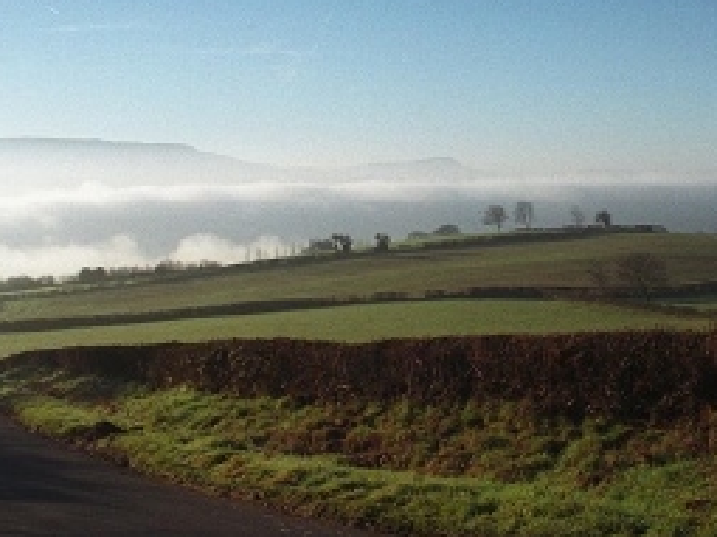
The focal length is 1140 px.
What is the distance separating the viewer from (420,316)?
2931 centimetres

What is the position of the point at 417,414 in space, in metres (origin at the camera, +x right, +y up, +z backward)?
(0.95, -2.33, -18.10)

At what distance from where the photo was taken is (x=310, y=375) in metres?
21.6

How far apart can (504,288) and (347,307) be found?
6.41m

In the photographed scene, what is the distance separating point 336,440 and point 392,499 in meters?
5.33

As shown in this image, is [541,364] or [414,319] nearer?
[541,364]

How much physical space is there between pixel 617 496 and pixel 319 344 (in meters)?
10.3

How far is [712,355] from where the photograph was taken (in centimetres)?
1457

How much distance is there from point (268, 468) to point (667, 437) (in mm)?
5286

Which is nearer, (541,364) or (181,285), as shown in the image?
(541,364)

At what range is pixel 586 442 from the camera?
48.3 ft

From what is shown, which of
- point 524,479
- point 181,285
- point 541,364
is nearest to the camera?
point 524,479

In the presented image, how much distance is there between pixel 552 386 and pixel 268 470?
4.28 meters

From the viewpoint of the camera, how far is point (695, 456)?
1332 centimetres

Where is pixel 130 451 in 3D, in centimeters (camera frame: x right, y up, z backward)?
(-381, -308, -1929)

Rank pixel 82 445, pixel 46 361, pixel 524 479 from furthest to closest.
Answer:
1. pixel 46 361
2. pixel 82 445
3. pixel 524 479

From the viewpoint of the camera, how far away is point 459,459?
51.0 feet

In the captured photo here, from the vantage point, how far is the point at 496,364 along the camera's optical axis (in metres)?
17.5

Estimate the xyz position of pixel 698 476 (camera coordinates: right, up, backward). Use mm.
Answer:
(3813, -2334, -12596)

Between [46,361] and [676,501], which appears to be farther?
[46,361]

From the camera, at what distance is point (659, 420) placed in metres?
14.7

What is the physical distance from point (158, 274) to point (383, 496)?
48.2 metres

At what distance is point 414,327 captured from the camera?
87.7ft
